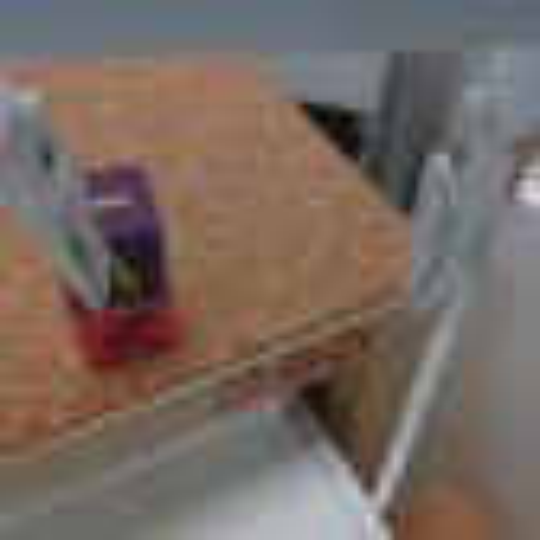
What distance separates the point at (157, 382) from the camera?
0.27 m

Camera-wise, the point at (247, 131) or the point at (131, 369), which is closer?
the point at (131, 369)

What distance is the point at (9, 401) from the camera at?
0.26 m

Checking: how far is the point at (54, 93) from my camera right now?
0.40 m

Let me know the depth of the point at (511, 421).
0.40 m

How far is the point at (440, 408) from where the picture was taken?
0.47 m

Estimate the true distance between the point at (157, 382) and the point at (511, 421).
0.23 m

